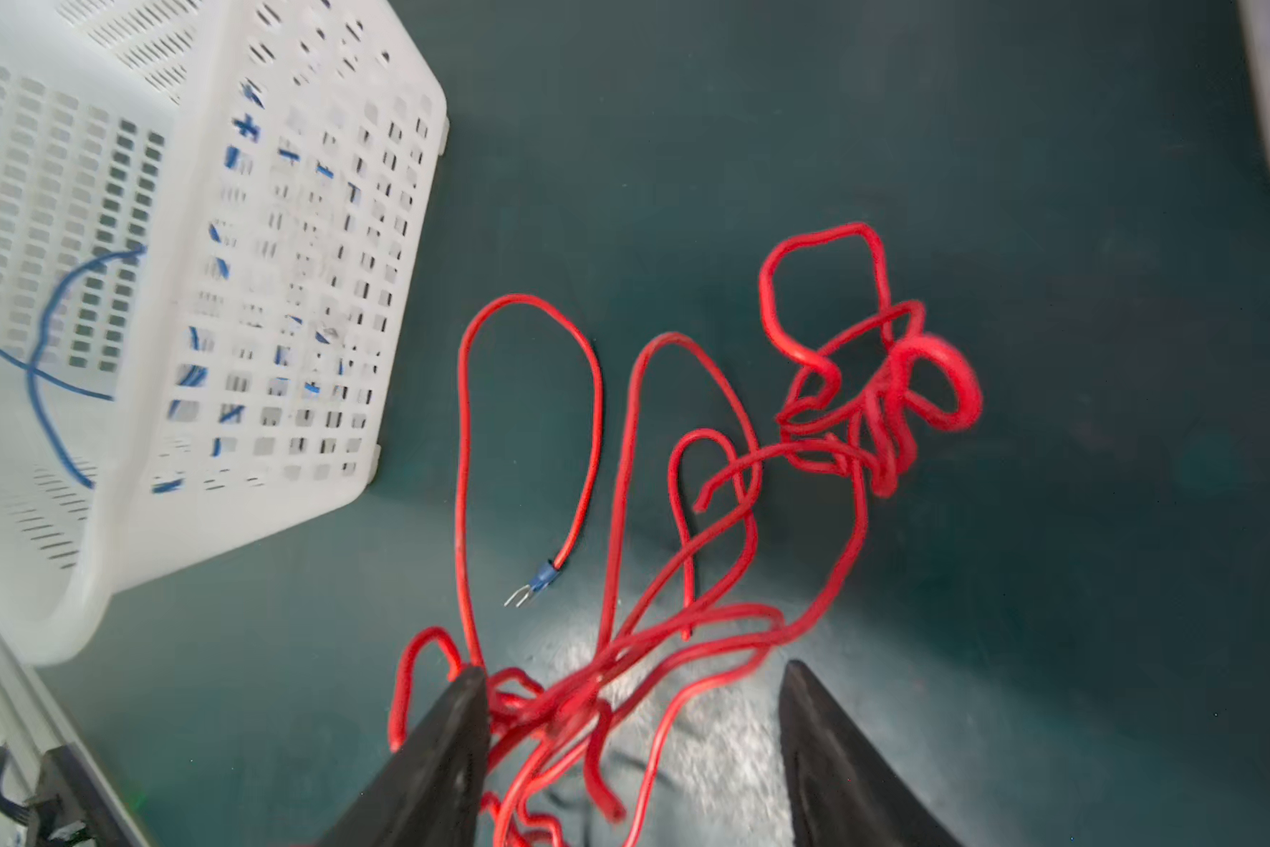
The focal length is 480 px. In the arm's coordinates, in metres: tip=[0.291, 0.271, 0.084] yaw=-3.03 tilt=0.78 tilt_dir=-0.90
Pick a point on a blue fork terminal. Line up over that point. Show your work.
Blue fork terminal: at (541, 577)
Where the gripper would land: (729, 616)
Error right in the image ≈ -0.074 m
Error up in the image ≈ 0.007 m
Image right, in the arm's axes = (cos(yaw), sin(yaw)) = (cos(-3.03), sin(-3.03)) = (-0.994, -0.111)
Image up, in the arm's axes = (-sin(yaw), cos(yaw)) = (0.111, -0.994)
Move = error right × image right + error up × image up = -0.074 × (-0.994, -0.111) + 0.007 × (0.111, -0.994) = (0.074, 0.001) m
New position = tip + move = (0.291, 0.271) + (0.074, 0.001) = (0.365, 0.272) m
Distance to move = √(0.074² + 0.001²) = 0.074 m
Lined up before the move (within 0.02 m)? 0.074 ≥ 0.02, so no
